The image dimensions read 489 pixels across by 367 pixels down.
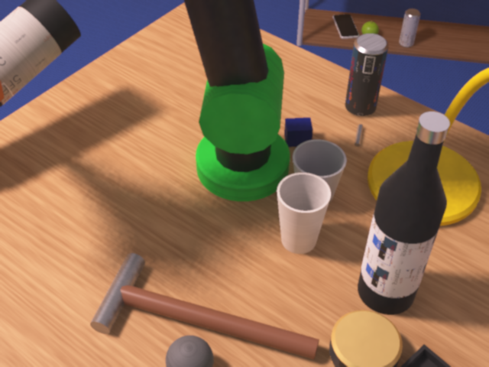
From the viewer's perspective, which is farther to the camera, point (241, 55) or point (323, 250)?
point (323, 250)

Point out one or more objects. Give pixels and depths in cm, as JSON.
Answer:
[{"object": "cup", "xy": [302, 198], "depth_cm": 93.1}, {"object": "hammer", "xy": [191, 313], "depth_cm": 84.7}]

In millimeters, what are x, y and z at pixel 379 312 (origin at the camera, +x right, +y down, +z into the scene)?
(174, 166, 875)

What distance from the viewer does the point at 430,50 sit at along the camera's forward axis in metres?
2.457

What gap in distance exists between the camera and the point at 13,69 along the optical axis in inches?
37.58

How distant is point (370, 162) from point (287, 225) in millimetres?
219

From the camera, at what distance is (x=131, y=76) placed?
3.940ft

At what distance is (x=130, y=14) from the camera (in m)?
2.619

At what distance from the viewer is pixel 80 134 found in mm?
1098

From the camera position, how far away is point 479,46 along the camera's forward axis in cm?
247.4

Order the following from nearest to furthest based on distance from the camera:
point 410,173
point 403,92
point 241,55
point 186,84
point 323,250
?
1. point 410,173
2. point 241,55
3. point 323,250
4. point 186,84
5. point 403,92

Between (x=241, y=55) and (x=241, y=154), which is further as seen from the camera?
(x=241, y=154)

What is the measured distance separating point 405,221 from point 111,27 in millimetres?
2038

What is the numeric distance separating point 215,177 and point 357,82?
0.931 feet

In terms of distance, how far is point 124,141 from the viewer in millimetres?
1088

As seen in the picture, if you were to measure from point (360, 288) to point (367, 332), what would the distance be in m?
0.080

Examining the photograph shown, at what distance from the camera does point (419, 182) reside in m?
0.718

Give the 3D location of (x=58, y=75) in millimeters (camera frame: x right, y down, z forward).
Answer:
(-648, -377, 2364)
